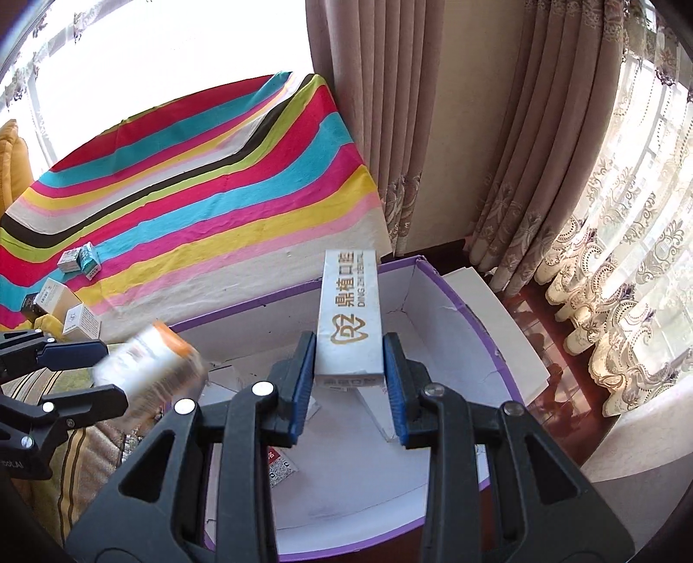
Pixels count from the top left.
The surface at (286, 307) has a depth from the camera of 0.278 m.
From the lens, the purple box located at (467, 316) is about 0.249 m away.
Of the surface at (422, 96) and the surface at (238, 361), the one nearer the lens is the surface at (238, 361).
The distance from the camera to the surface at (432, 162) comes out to 0.709 m.
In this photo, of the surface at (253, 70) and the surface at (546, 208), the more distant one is the surface at (546, 208).
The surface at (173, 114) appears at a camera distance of 0.497 m.
